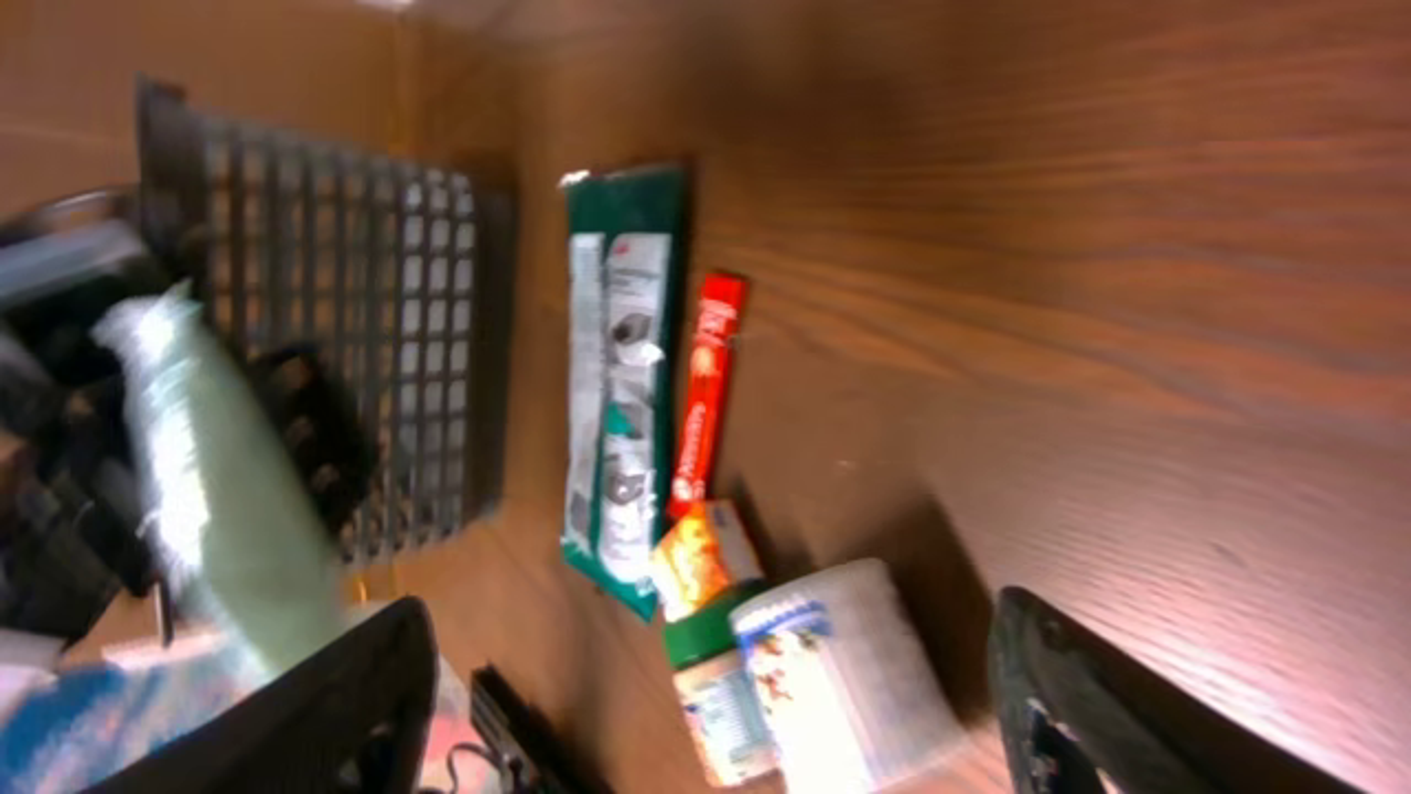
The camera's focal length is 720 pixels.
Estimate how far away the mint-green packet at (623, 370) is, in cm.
49.8
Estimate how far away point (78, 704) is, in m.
0.862
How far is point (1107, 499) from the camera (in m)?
0.260
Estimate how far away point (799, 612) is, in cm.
29.4
